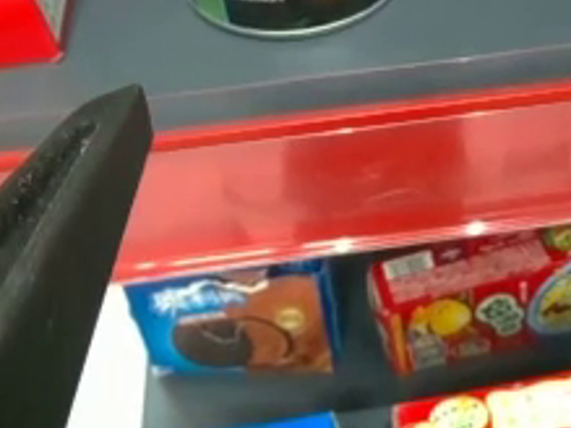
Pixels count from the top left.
**Question:** What's the distance from my viewpoint to the surface at (290, 144) (mm)? Tell me briefly.
**Answer:** The surface at (290, 144) sits about 212mm away.

**Question:** Is the surface at (486, 364) out past 800mm from the camera?
**Answer:** no

**Question:** Determine the distance from the surface at (465, 103) to the surface at (157, 426). I need it in mm. Tell me briefly.
**Answer:** 470mm or so.

**Question:** What distance is there between the surface at (486, 364) and the surface at (235, 50) (mm)? Tell me briefly.
**Answer:** ~432mm

**Question:** Find the distance between the surface at (69, 361) and the camera. I need it in mm. Tell me briefly.
**Answer:** I'd say 101mm.

**Question:** Distance of the surface at (235, 50) from the lens (mm)? Tell me briefly.
**Answer:** I'd say 217mm.

